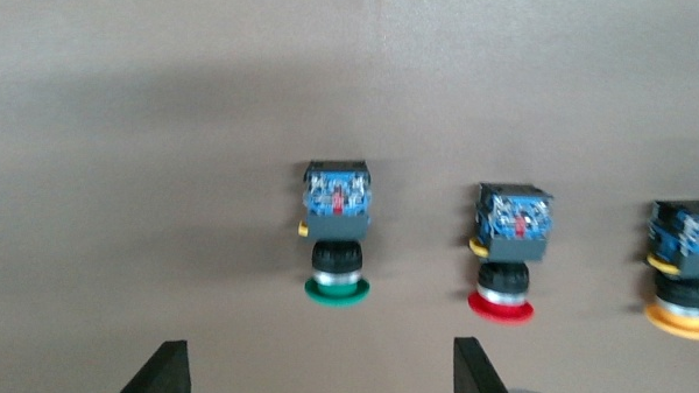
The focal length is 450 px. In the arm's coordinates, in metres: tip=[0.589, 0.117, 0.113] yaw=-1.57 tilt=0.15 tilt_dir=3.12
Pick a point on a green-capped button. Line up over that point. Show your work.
Green-capped button: at (338, 239)
Going straight down, the gripper lands at: (330, 247)
Offset right in the picture ≈ 0.005 m
Offset up in the picture ≈ 0.003 m
Picture right, in the arm's axes = (cos(yaw), sin(yaw)) = (cos(-1.57), sin(-1.57)) = (0.001, -1.000)
Picture up, in the arm's axes = (-sin(yaw), cos(yaw)) = (1.000, 0.001)
Move = offset right * picture right + offset up * picture up = 0.005 * (0.001, -1.000) + 0.003 * (1.000, 0.001) = (0.003, -0.005) m
Goal = tip + move = (0.589, 0.117) + (0.003, -0.005) = (0.592, 0.112) m
Length of the move = sqrt(0.003^2 + (-0.005)^2) = 0.006 m
Lined up to begin with (within 0.02 m)? 0.006 < 0.02, so yes
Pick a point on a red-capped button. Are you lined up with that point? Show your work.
Red-capped button: at (505, 251)
Going straight down, the gripper lands at: (330, 247)
Offset right in the picture ≈ 0.097 m
Offset up in the picture ≈ -0.004 m
Picture right, in the arm's axes = (cos(yaw), sin(yaw)) = (cos(-1.57), sin(-1.57)) = (0.001, -1.000)
Picture up, in the arm's axes = (-sin(yaw), cos(yaw)) = (1.000, 0.001)
Move = offset right * picture right + offset up * picture up = 0.097 * (0.001, -1.000) + (-0.004) * (1.000, 0.001) = (-0.004, -0.097) m
Goal = tip + move = (0.589, 0.117) + (-0.004, -0.097) = (0.585, 0.020) m
Length of the move = sqrt((-0.004)^2 + (-0.097)^2) = 0.097 m
Lined up (within 0.02 m)? 0.097 >= 0.02, so no
